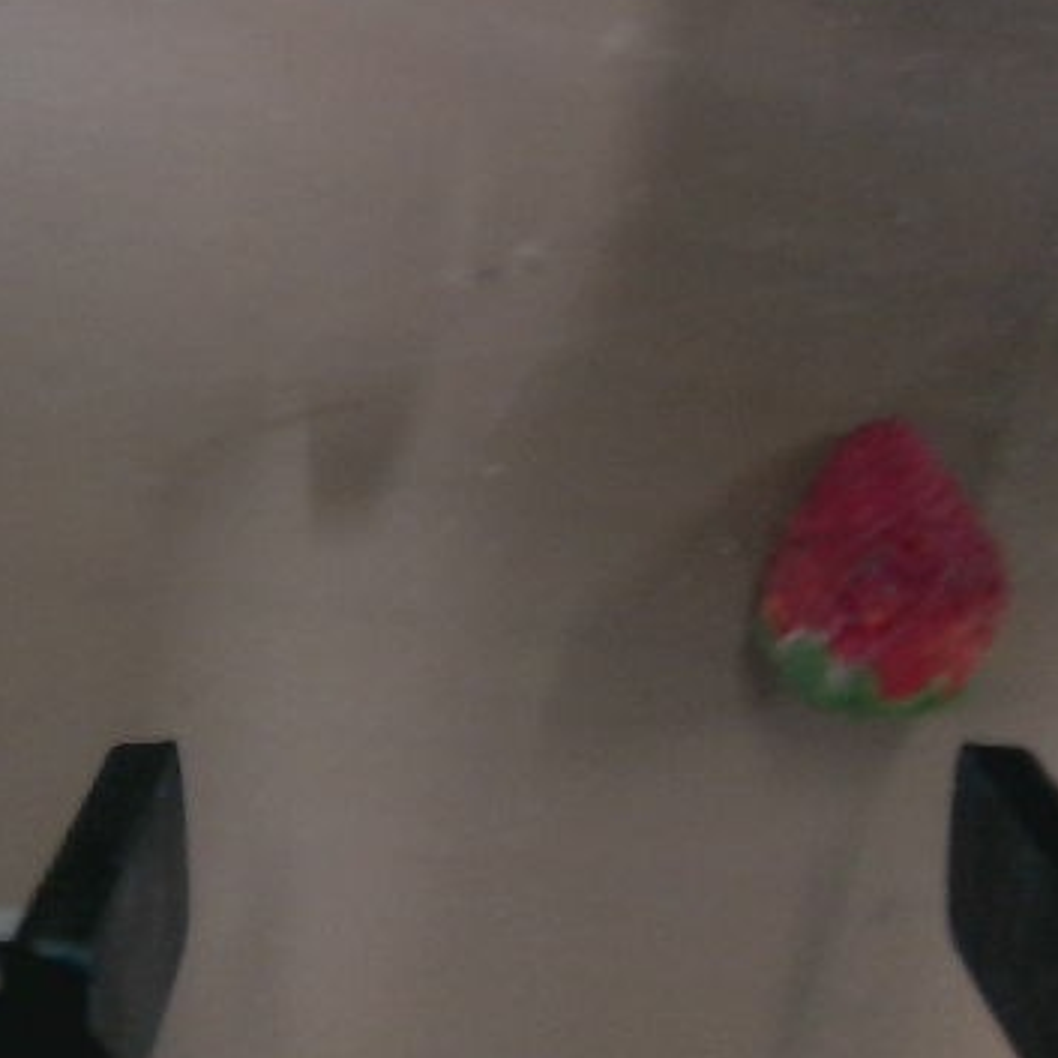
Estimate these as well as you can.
What's the grasp width for the strawberry located at (885, 588)?
1: 0.031 meters
2: 0.061 meters
Answer: 1: 0.031 meters
Could you estimate how far the strawberry located at (885, 588) is from the camera?
1: 0.575 meters
2: 0.331 meters
3: 0.191 meters
Answer: 3: 0.191 meters
